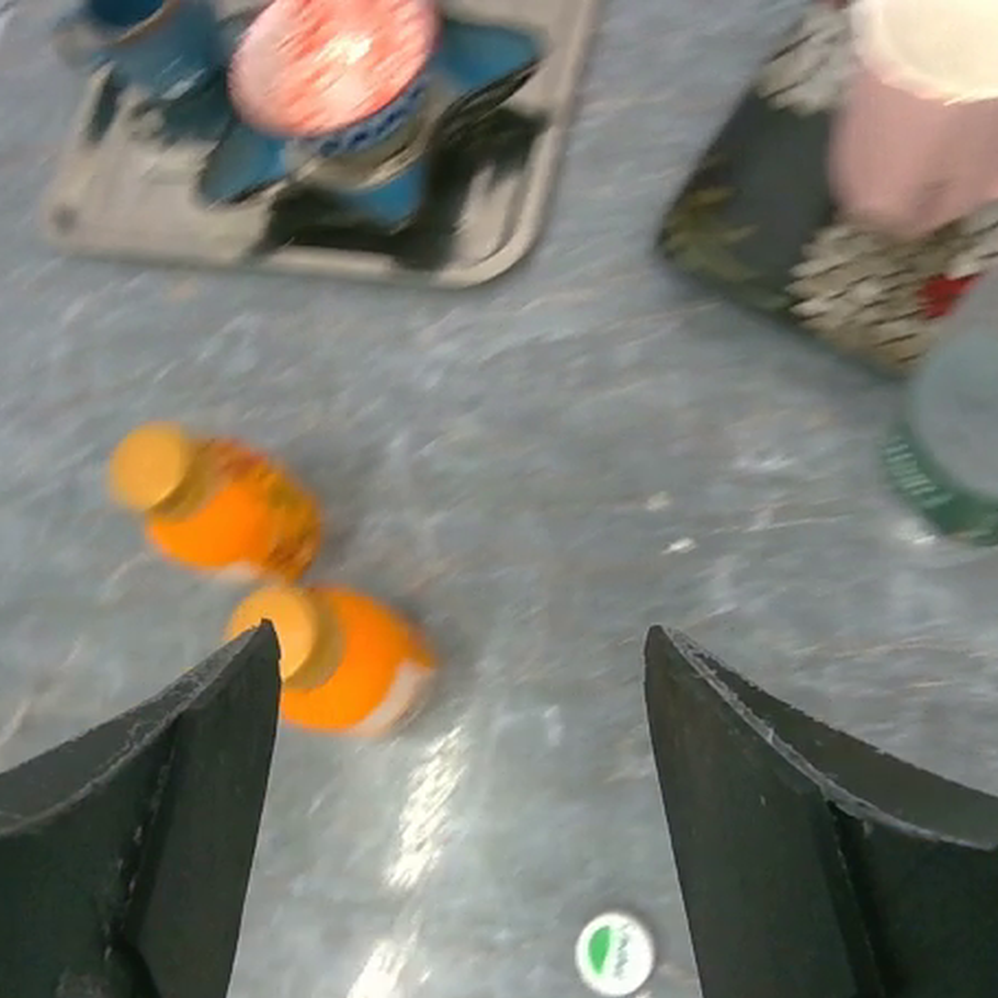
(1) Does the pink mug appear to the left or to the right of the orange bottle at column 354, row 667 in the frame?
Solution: Right.
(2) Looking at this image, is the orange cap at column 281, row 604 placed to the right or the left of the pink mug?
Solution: Left.
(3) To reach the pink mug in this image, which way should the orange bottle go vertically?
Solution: Up.
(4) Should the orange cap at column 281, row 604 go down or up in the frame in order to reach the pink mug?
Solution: Up.
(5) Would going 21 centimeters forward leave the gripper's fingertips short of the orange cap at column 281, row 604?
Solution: Nope.
